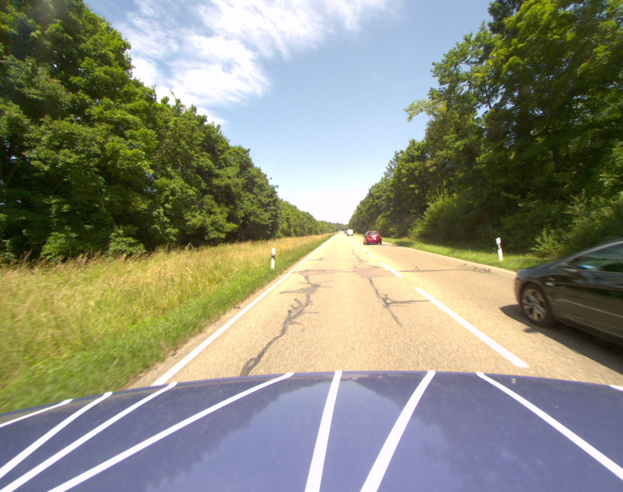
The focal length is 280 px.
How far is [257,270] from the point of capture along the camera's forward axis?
1248 cm

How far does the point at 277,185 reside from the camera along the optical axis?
44.9 m

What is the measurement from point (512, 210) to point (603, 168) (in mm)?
5531

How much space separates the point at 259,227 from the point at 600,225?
36.9 metres

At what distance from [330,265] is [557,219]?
39.9ft

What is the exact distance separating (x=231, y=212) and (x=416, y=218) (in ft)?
90.4

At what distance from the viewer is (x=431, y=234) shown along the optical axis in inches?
1195

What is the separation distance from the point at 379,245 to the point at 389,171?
44.2 metres

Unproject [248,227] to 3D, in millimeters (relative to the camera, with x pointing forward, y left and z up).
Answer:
(48421, 10494, 3255)

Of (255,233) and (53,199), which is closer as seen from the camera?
(53,199)

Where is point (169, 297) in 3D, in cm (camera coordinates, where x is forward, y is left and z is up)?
(581, 276, -101)

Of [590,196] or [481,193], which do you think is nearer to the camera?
[590,196]

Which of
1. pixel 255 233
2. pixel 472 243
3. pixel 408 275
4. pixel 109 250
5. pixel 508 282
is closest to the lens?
pixel 508 282

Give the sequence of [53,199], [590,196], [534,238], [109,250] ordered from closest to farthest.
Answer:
[590,196]
[534,238]
[109,250]
[53,199]

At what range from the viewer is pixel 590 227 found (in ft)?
34.4

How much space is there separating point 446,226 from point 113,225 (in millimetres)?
26853

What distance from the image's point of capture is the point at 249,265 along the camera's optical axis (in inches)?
526

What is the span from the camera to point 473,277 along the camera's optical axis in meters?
9.51

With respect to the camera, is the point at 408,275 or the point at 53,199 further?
the point at 53,199

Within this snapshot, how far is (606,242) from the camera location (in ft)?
30.9

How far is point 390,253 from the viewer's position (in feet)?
69.2

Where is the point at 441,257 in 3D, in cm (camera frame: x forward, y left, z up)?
(1564, -774, -69)

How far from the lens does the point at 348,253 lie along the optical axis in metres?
21.3
